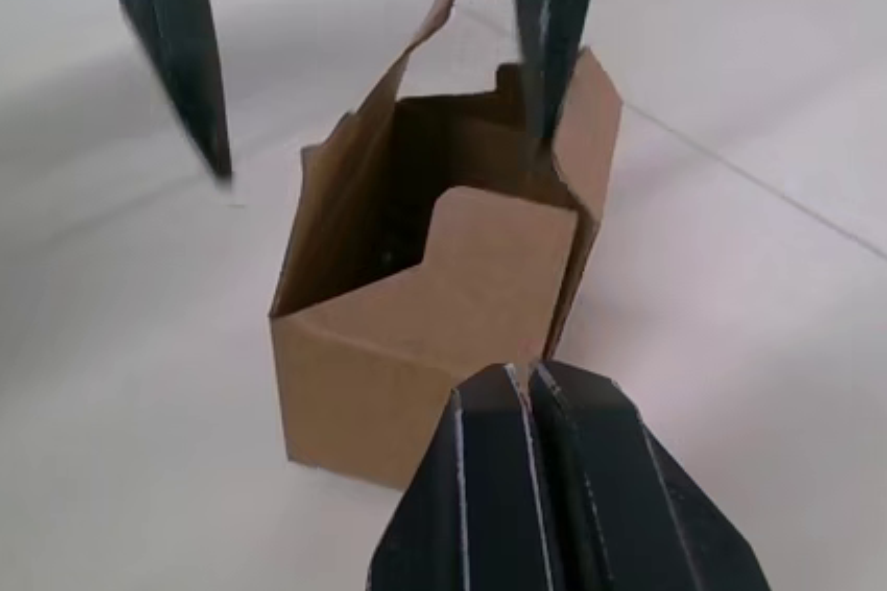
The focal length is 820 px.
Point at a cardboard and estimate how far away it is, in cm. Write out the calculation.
Pixel: (439, 247)
Edges: (302, 185), (578, 282)
Span in the image = sqrt((578 - 302)**2 + (282 - 185)**2) = 293 px
True span ~ 7.4 cm
Distance = focal length * true span / span in the image = 820 * 7.4 / 293 = 20.7 cm
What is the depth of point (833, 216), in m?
0.330
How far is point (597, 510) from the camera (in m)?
0.066
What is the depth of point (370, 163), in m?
0.249
